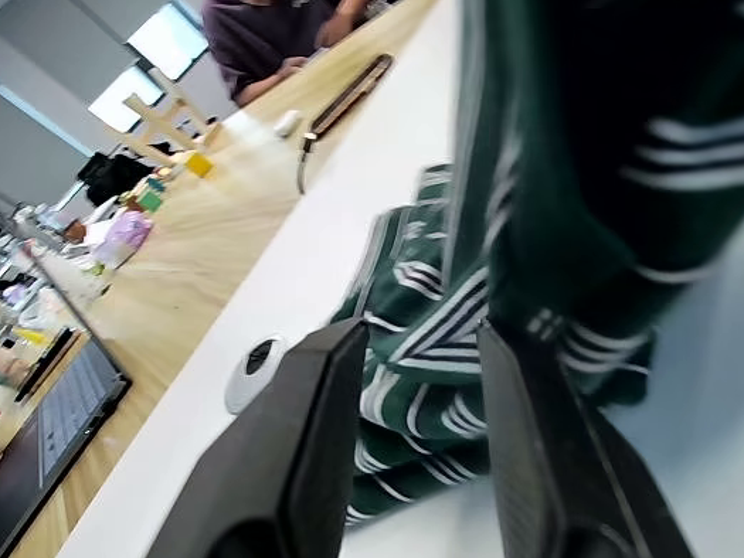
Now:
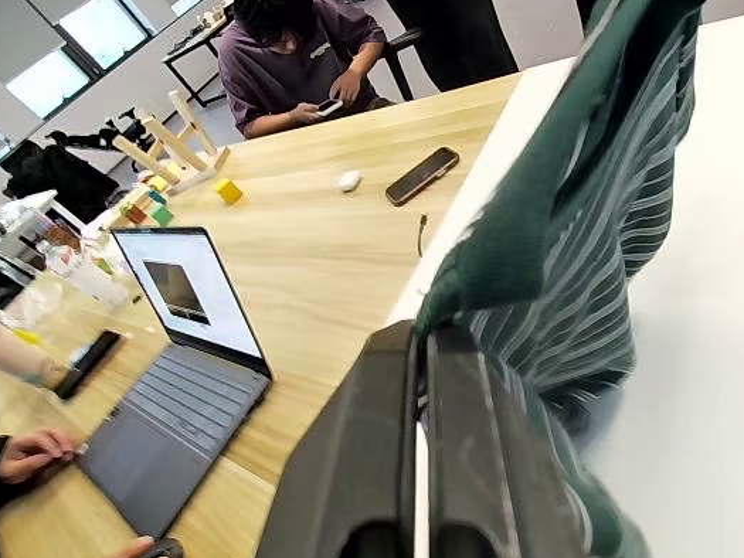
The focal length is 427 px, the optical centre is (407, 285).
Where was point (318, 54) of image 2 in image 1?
[304, 1]
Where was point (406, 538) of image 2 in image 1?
on the gripper
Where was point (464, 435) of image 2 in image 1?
on the gripper
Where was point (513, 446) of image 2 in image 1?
on the gripper
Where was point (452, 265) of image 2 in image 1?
moved
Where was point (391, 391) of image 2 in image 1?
on the gripper
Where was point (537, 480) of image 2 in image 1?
on the gripper
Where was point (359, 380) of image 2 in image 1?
on the gripper
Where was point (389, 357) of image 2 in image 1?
on the gripper
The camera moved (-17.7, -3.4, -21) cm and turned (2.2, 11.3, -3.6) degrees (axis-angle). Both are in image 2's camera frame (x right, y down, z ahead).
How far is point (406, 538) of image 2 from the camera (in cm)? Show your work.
Same point in image 1: it moves with the camera, so can't triangulate
Estimated depth ≈ 5.5 cm
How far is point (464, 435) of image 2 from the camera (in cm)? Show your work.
Same point in image 1: it moves with the camera, so can't triangulate
Estimated depth ≈ 6.1 cm
